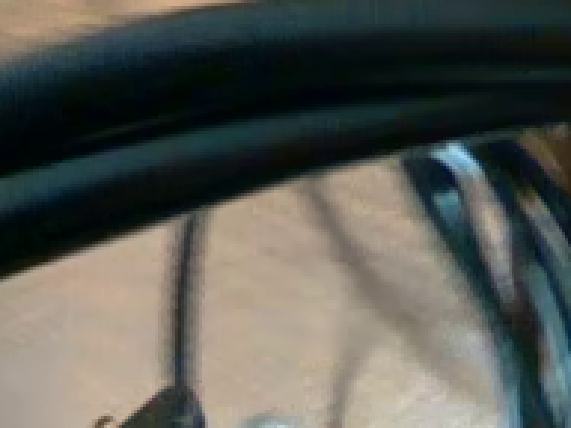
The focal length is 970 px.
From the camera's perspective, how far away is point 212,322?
214 mm

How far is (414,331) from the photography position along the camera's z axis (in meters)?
0.172

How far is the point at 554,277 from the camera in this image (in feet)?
0.480

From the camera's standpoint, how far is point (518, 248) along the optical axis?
151 millimetres

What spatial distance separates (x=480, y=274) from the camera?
0.516 feet

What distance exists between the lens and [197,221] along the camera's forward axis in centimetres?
21.2

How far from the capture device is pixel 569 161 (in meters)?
0.142

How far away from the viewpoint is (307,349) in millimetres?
193

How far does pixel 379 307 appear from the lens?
0.177m
